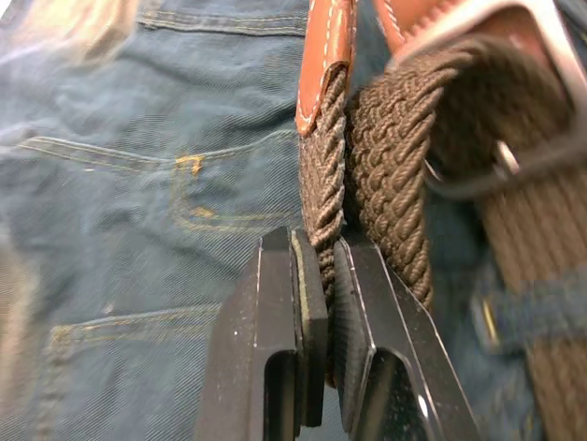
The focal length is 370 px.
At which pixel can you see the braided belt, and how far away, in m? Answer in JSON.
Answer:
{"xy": [387, 173], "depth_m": 0.078}

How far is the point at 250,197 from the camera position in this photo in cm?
15.2

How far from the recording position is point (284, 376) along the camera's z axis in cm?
5.9

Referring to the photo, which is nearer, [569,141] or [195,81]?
[569,141]

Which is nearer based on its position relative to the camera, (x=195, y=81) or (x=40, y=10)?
(x=195, y=81)

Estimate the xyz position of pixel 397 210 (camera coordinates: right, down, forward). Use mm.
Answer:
(22, -2, 76)

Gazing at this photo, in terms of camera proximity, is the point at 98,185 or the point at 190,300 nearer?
the point at 190,300

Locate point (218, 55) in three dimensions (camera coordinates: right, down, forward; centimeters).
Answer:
(-4.0, -8.7, 19.1)

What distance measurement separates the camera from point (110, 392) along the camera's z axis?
15.3 cm

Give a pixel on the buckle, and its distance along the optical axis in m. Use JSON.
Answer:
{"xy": [519, 135], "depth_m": 0.089}

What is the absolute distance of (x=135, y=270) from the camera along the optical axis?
0.551ft

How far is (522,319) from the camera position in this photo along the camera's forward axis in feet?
0.30

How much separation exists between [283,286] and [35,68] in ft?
1.01

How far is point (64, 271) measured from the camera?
0.606 feet

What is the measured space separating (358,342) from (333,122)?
0.05 meters

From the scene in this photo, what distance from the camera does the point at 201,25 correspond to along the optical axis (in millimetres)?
206

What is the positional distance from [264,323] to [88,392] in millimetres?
141

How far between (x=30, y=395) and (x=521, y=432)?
201 millimetres

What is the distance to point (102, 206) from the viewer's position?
18.6 centimetres
